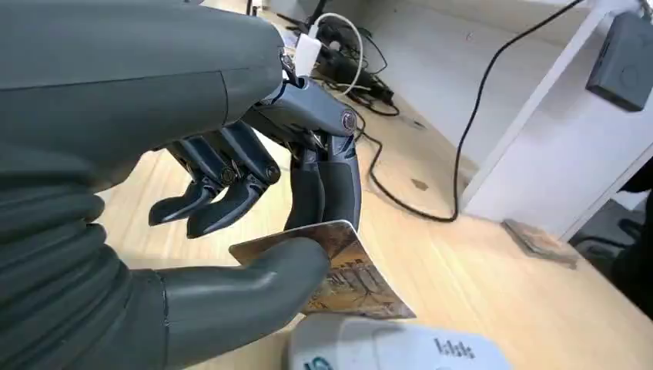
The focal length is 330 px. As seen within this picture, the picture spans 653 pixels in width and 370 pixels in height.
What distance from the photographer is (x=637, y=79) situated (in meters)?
0.27

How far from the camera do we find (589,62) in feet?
1.04

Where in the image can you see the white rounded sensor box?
[401, 348]

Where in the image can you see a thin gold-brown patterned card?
(346, 278)
